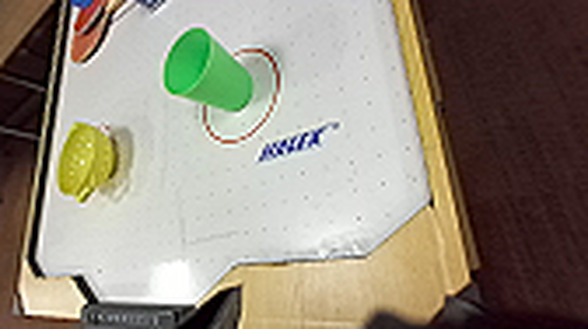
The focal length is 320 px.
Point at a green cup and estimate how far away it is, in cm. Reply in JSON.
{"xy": [208, 71], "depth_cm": 31.6}
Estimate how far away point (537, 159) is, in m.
0.82
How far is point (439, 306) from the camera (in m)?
0.22
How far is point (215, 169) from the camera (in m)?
0.39
